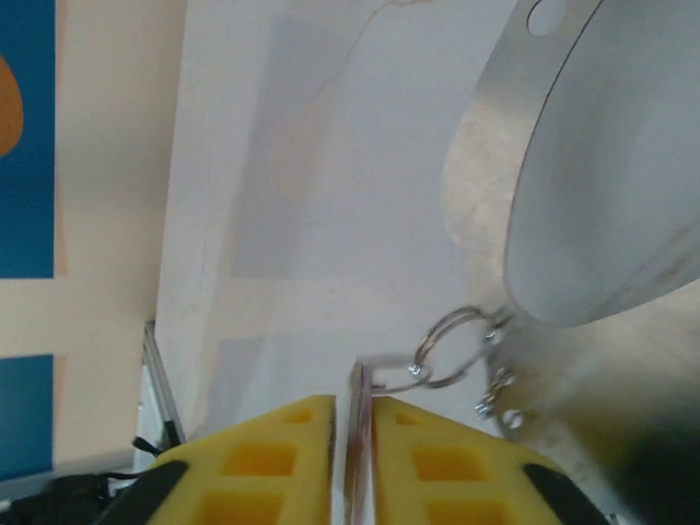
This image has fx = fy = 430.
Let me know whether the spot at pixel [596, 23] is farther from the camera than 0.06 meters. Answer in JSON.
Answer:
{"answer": true}
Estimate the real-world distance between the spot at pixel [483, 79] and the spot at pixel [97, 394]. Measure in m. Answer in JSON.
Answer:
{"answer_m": 0.77}
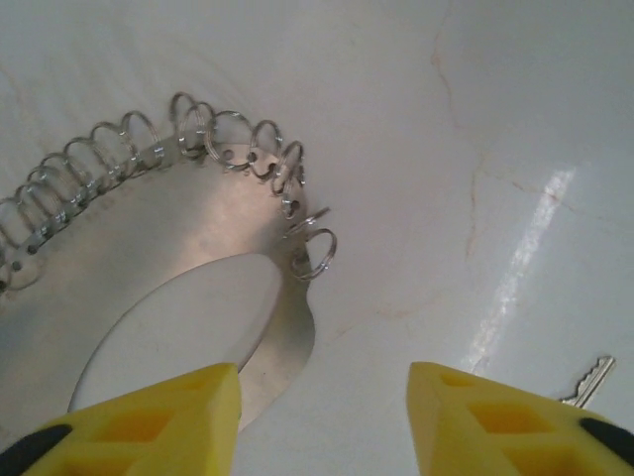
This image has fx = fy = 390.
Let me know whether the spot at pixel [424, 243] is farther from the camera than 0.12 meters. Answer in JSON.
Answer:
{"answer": true}
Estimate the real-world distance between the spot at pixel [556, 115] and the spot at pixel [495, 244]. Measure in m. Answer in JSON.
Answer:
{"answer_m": 0.06}
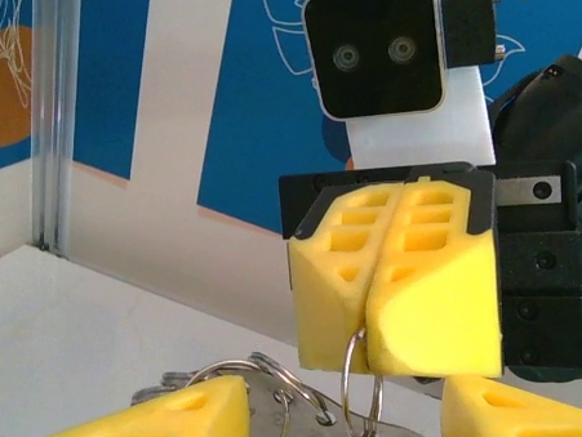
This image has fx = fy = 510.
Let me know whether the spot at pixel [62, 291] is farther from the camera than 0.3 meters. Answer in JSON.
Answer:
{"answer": true}
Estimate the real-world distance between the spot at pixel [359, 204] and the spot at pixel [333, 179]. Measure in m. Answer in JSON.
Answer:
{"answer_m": 0.03}
